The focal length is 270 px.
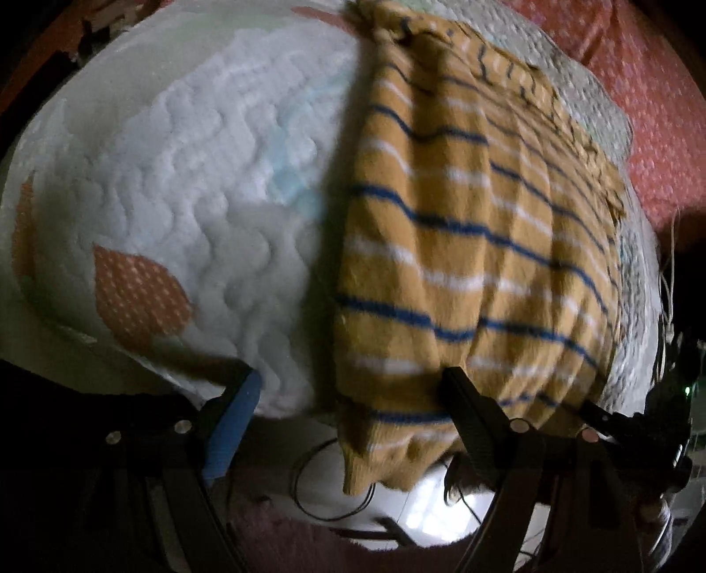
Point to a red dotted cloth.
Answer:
[653, 115]

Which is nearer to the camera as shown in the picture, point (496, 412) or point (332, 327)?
point (496, 412)

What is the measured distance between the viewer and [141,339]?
0.291 feet

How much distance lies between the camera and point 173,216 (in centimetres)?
9.0

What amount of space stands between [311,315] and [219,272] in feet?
0.133

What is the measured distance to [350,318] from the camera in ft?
0.317

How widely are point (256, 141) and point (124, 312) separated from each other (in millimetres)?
96

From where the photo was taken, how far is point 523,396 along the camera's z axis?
13.3cm

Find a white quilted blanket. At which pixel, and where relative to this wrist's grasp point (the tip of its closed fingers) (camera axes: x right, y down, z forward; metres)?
[185, 185], offset (-0.069, -0.081, -0.039)

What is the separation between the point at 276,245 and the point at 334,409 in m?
0.075

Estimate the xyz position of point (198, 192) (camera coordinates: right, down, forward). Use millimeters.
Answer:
(-63, -42, 93)

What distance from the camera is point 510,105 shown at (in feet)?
0.516

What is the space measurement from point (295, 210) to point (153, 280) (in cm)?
6.8

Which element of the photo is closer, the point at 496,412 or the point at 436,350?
the point at 496,412

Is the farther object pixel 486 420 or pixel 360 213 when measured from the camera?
pixel 360 213

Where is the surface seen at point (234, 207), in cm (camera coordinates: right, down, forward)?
(-4.7, -3.5, 9.7)

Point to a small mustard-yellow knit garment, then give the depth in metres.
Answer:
(468,247), 0.104 metres

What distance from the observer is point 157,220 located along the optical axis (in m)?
0.088

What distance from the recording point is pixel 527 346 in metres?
0.120

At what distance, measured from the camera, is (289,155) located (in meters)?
0.107
